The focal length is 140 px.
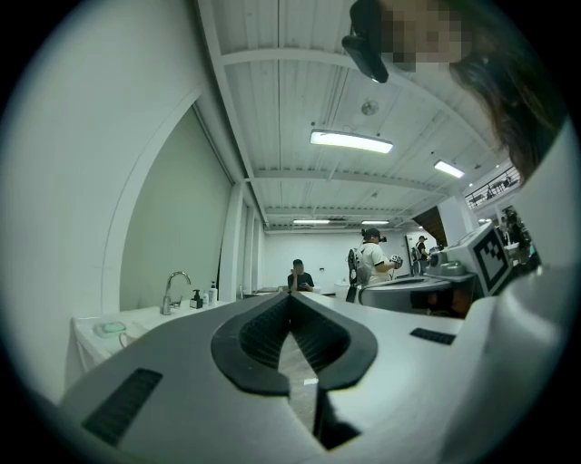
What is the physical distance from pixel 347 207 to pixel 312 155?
98.60 inches

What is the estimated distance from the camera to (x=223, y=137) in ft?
4.675

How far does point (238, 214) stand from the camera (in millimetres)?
2222

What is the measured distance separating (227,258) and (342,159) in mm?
2568

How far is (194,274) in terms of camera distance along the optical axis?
4.016 feet

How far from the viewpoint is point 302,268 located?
7.725 feet

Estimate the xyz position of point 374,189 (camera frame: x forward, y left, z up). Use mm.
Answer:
(3123, -2229, 970)

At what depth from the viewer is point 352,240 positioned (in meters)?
4.779

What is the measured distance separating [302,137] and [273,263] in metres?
3.724

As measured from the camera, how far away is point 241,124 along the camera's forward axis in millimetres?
1548

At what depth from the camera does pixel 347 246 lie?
15.440ft

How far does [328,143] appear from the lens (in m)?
1.525

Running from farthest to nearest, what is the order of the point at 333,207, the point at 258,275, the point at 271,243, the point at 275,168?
the point at 271,243 > the point at 333,207 > the point at 258,275 > the point at 275,168

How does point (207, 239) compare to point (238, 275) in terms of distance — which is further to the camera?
point (238, 275)

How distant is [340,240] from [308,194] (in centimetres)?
238.0

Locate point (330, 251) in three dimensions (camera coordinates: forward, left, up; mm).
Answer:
(4629, -1499, -854)

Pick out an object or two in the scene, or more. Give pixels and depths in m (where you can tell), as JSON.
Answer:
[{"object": "tap", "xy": [166, 304]}, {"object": "green dish", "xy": [113, 329]}, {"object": "bottles", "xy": [198, 298], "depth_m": 0.843}]

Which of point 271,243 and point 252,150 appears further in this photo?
point 271,243
